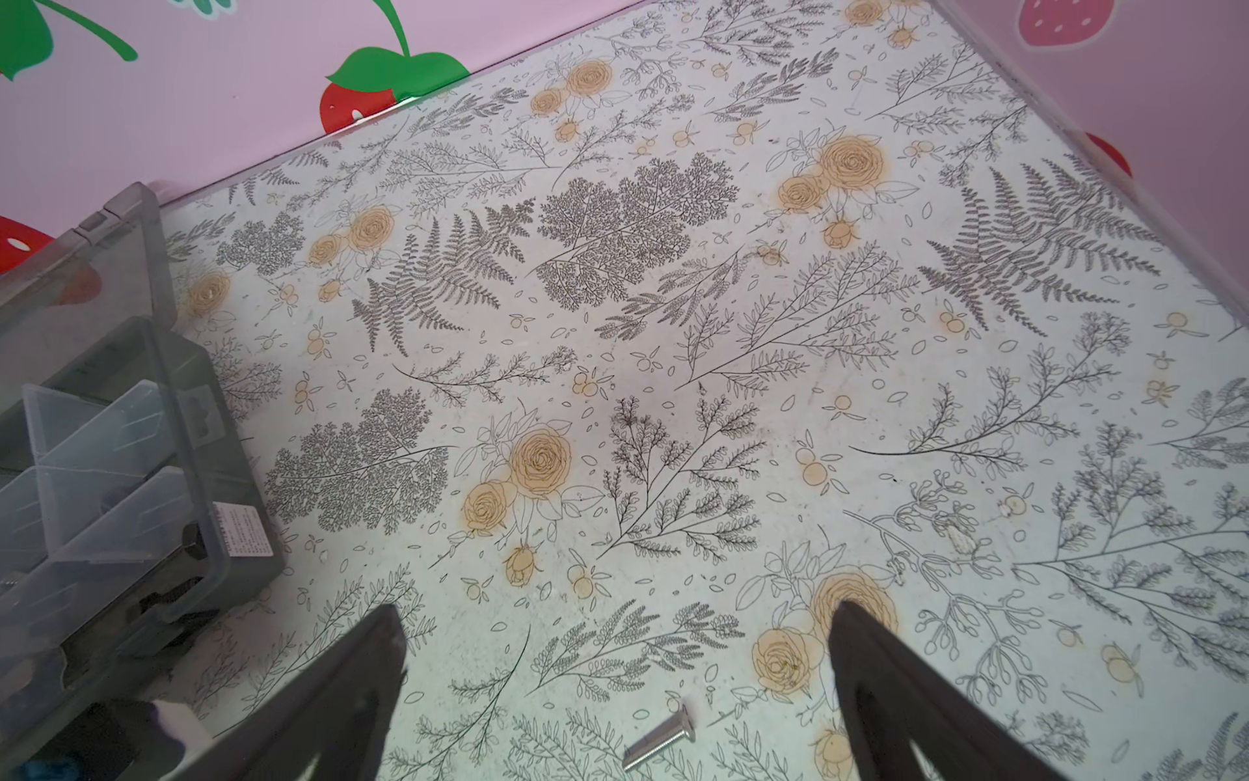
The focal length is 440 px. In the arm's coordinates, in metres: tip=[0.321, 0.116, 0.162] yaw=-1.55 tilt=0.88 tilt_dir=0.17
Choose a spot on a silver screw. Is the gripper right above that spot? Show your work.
Silver screw: at (658, 737)
Going straight down, the gripper lands at: (669, 605)
Error right in the image ≈ -0.008 m
Error up in the image ≈ -0.054 m
Image right, in the arm's axes = (cos(yaw), sin(yaw)) = (cos(-1.55), sin(-1.55)) = (0.021, -1.000)
Image up, in the arm's axes = (-sin(yaw), cos(yaw)) = (1.000, 0.021)
Move = error right * image right + error up * image up = -0.008 * (0.021, -1.000) + (-0.054) * (1.000, 0.021) = (-0.054, 0.007) m
Goal = tip + move = (0.321, 0.116) + (-0.054, 0.007) = (0.267, 0.123) m
Length of the move = sqrt((-0.054)^2 + 0.007^2) = 0.054 m
Lined up (within 0.02 m)? 0.054 >= 0.02, so no
